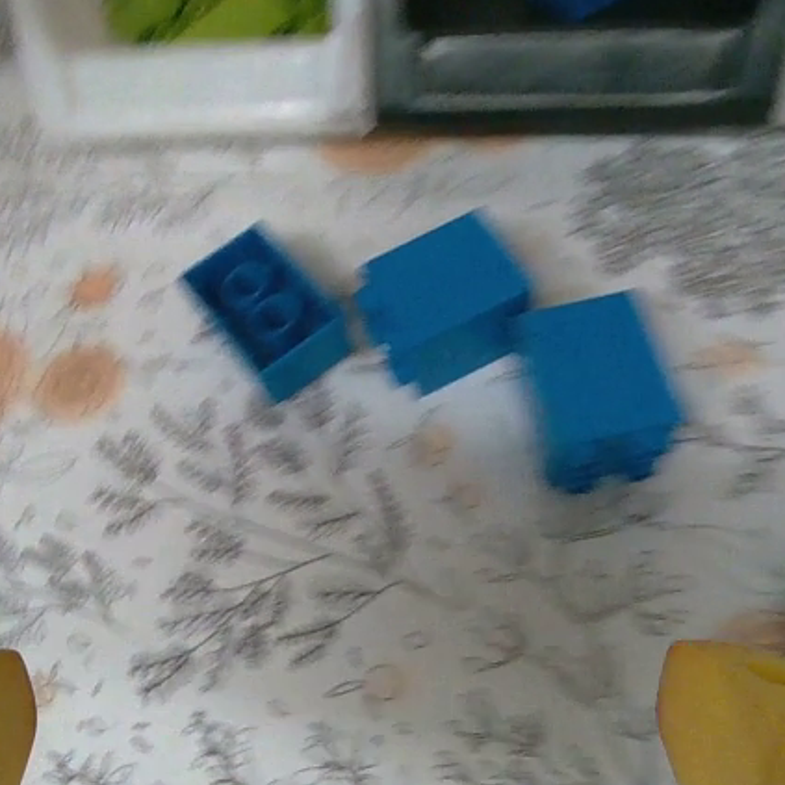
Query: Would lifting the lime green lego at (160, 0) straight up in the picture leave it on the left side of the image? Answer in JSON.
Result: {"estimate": "yes"}
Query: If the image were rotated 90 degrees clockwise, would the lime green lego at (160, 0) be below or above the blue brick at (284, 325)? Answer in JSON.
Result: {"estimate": "above"}
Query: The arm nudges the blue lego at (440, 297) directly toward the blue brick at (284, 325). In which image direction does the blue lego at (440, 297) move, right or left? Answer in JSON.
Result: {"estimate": "left"}
